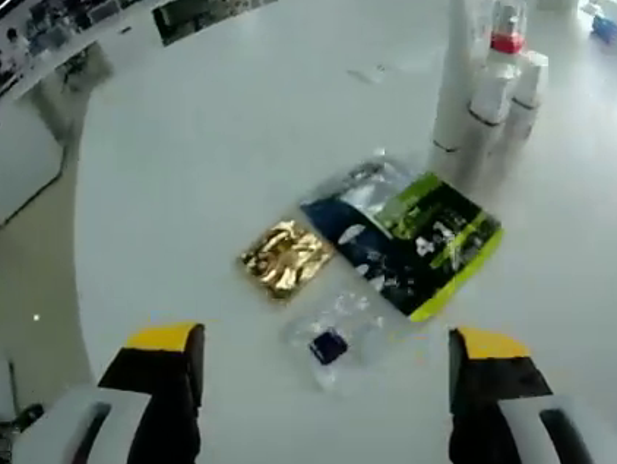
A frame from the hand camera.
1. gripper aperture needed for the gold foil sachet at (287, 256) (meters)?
Approximately 0.062 meters
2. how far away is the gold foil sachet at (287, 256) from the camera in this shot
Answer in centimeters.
Approximately 25.2 centimeters
